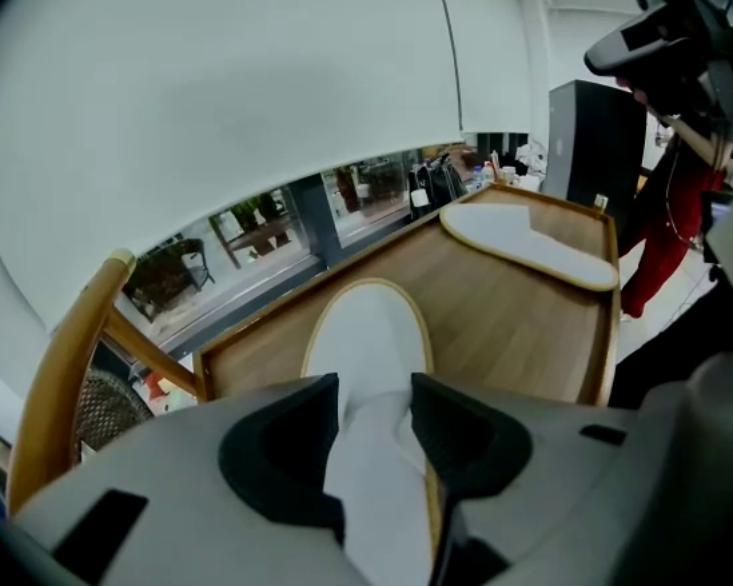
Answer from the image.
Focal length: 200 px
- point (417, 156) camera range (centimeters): 86
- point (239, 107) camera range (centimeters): 31
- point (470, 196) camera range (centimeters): 37
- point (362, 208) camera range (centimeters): 109
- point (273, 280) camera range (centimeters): 72
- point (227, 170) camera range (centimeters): 37
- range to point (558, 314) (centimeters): 16
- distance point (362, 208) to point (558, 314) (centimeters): 108
